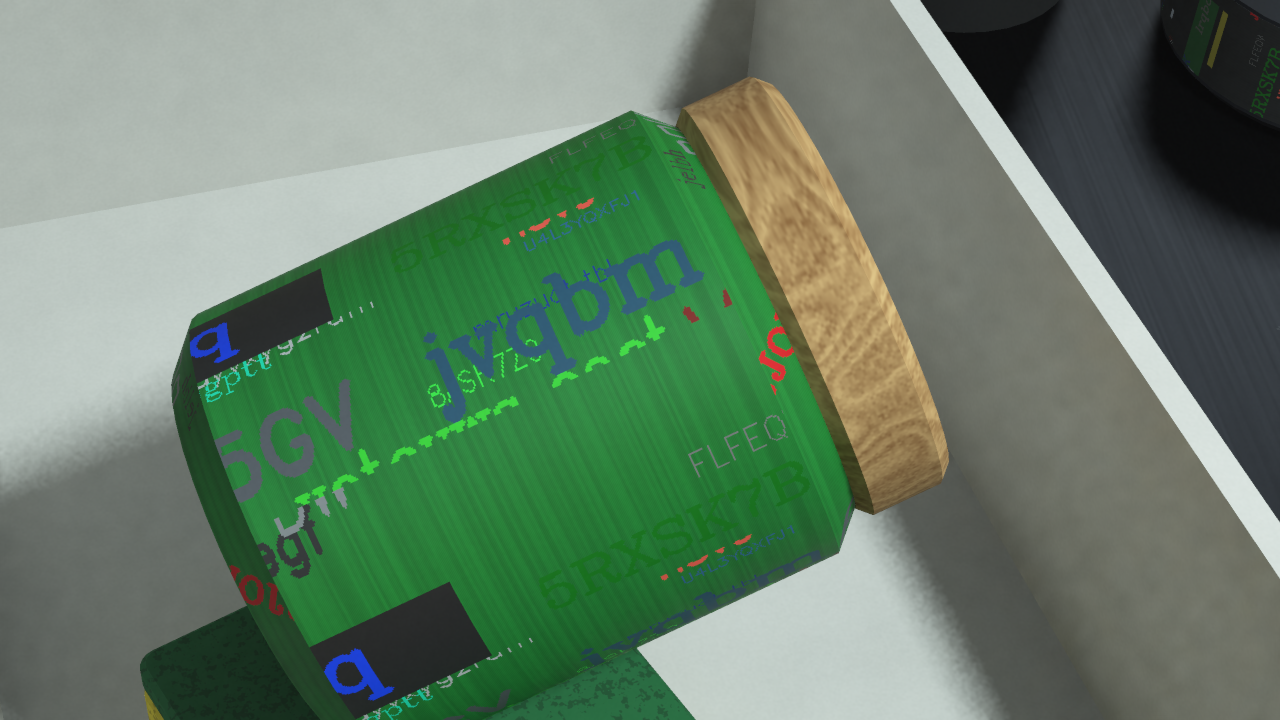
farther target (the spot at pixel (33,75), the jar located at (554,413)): the spot at pixel (33,75)
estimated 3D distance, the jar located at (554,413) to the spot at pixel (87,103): 20.4 cm
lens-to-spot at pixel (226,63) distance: 46.5 cm
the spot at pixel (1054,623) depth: 41.6 cm
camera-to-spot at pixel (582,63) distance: 49.7 cm
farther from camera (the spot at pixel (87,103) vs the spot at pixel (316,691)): the spot at pixel (87,103)
